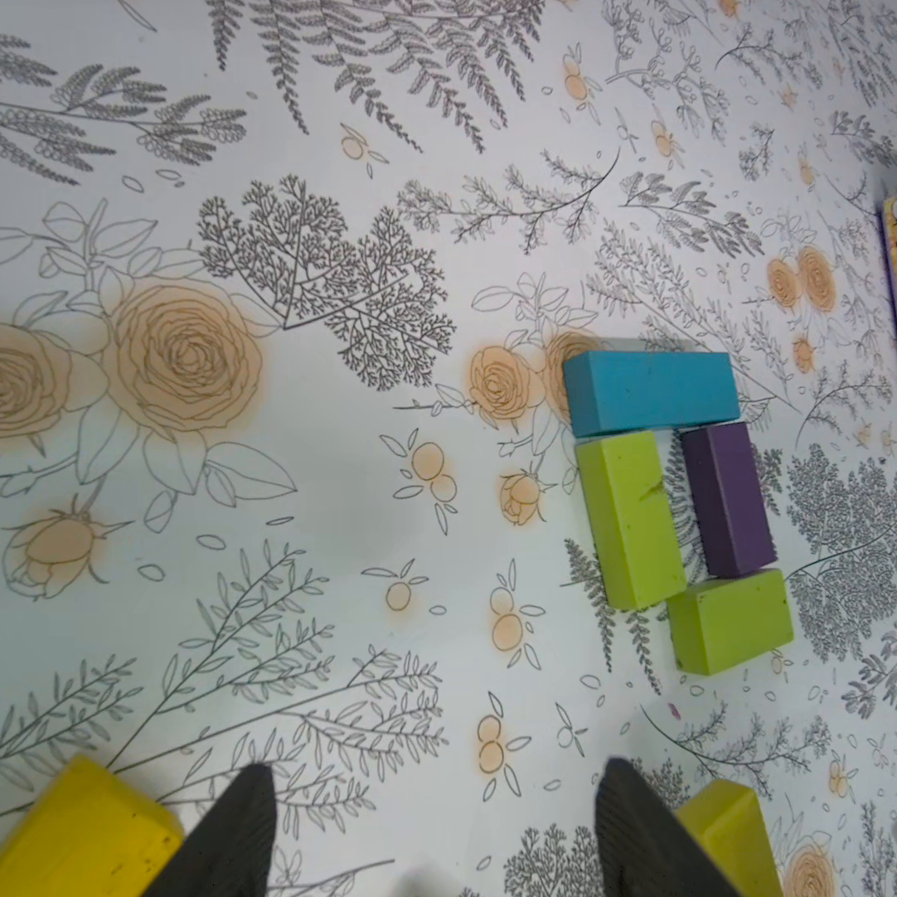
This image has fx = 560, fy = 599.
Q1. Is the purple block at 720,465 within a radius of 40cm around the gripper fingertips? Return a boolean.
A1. True

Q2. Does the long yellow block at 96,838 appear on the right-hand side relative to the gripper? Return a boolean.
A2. False

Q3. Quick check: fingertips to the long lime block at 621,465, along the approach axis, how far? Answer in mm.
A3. 124mm.

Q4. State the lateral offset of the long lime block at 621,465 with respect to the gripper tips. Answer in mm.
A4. Right by 72mm.

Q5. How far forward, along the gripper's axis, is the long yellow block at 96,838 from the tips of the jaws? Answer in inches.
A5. 0.3in.

